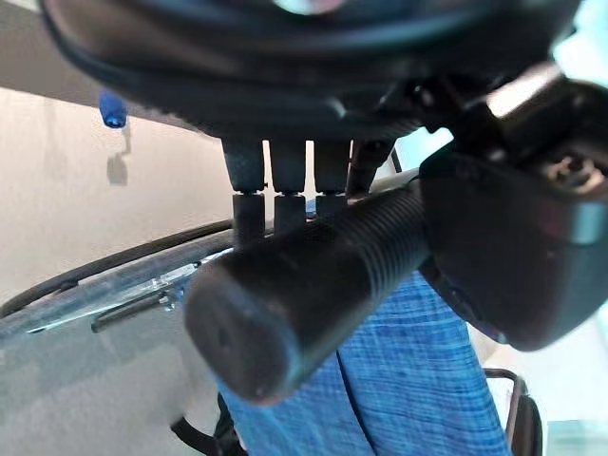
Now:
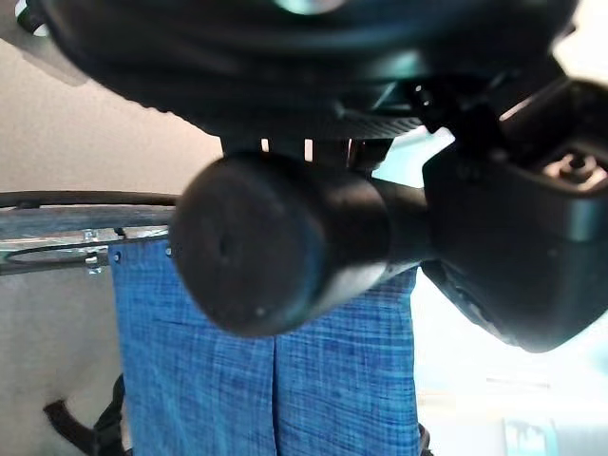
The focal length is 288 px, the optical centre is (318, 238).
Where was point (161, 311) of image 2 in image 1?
hidden
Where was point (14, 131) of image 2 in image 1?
[68, 208]
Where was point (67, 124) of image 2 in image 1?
[108, 188]
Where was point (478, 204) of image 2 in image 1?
on the gripper
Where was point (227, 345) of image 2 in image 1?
hidden
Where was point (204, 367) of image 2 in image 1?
hidden
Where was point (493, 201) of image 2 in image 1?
on the gripper
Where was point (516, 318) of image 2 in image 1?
on the gripper
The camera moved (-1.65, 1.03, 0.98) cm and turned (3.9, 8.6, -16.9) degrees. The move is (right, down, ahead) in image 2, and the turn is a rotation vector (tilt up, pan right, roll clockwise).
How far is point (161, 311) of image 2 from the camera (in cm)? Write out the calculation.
In image 1: hidden, so can't triangulate
Estimated depth ~ 24.2 cm
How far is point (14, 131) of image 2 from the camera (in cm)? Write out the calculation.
In image 1: (68, 208)
Lens distortion: small
With the camera's turn undone = (68, 208) rotated by (-3.9, -8.6, 16.9) degrees = (6, 136)
Disparity in x = 6 - 14 = -8 px, too small to triangulate
Estimated depth ~ 56.9 cm
